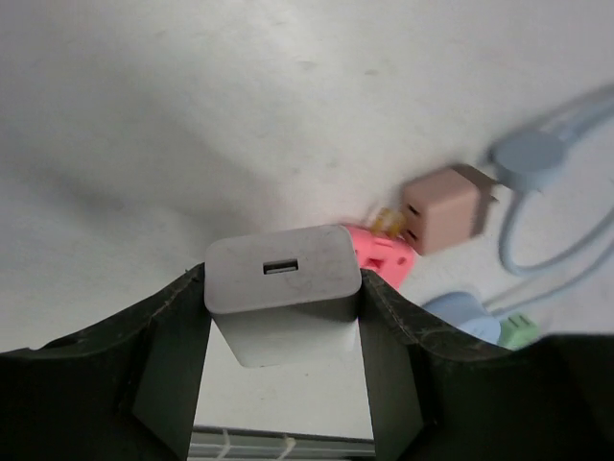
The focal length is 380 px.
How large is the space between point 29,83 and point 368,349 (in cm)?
14.0

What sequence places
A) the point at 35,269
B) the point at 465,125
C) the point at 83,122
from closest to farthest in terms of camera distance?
the point at 83,122
the point at 35,269
the point at 465,125

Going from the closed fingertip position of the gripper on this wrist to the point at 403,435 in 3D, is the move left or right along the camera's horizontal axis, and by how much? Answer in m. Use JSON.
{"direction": "right", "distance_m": 0.027}

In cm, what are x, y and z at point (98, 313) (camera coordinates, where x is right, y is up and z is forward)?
(-10.0, -3.9, 18.5)

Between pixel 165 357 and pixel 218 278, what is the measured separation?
1.70 inches

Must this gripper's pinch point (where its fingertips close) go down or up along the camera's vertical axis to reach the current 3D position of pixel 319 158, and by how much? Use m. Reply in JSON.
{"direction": "up", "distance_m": 0.053}

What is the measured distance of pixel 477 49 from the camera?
0.183 meters

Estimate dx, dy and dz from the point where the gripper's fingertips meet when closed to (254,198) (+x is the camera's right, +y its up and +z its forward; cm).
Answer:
(-1.6, 3.4, 3.3)

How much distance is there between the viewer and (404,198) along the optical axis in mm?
215

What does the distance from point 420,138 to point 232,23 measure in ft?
0.371

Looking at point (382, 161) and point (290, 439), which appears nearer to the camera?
point (382, 161)

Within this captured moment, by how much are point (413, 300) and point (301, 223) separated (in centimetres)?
13.6

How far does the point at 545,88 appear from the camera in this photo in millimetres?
216

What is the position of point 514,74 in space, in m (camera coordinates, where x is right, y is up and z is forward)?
(0.116, 0.086, 0.201)

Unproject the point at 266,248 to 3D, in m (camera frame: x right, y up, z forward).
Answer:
(-0.012, -0.005, 0.138)

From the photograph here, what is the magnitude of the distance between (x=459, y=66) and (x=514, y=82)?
0.143 ft

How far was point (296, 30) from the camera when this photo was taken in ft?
0.479

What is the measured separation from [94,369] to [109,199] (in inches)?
4.34

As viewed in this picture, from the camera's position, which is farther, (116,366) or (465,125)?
(465,125)

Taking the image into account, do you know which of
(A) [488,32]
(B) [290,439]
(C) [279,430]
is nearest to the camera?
(A) [488,32]

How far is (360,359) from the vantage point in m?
0.309

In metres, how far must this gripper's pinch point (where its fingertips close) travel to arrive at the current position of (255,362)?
0.039

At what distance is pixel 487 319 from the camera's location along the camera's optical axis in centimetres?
29.4

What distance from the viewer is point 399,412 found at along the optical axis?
81mm

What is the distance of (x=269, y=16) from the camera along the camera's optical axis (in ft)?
0.458

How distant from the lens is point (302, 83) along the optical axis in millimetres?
159

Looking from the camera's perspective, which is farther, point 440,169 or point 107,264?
point 440,169
